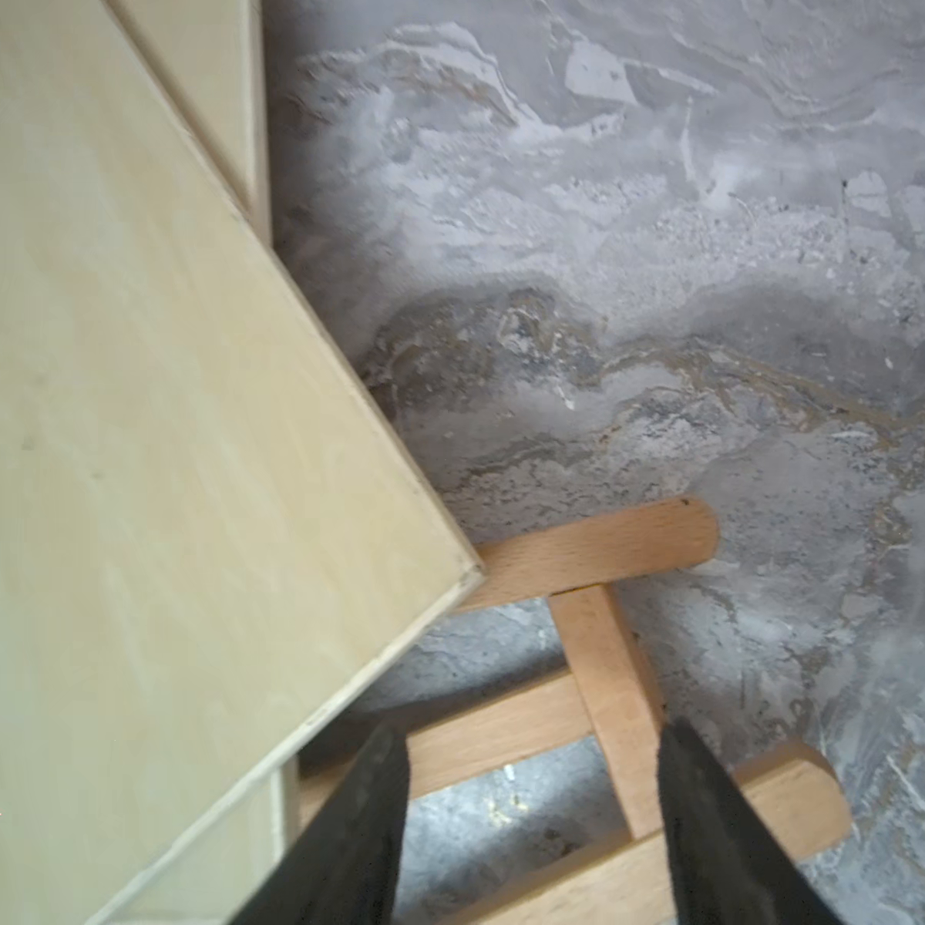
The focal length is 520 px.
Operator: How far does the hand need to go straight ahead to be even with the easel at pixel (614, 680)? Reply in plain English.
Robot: For the fingertips to be even with the easel at pixel (614, 680), the arm must advance 0.04 m.
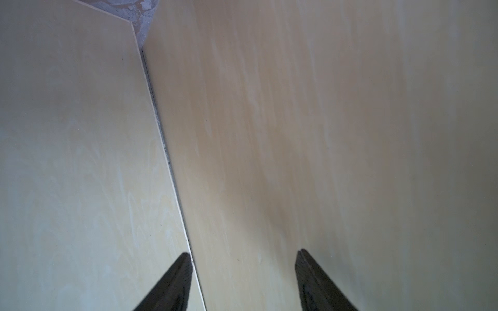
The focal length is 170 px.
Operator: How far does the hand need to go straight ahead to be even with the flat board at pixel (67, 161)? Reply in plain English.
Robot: For the fingertips to be even with the flat board at pixel (67, 161), the arm must advance 0.12 m.
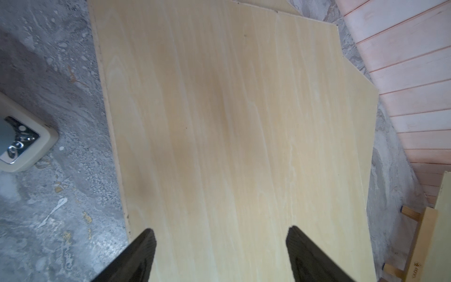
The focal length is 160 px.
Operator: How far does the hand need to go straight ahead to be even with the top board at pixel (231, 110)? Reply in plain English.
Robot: For the fingertips to be even with the top board at pixel (231, 110), the arm must advance 0.09 m.
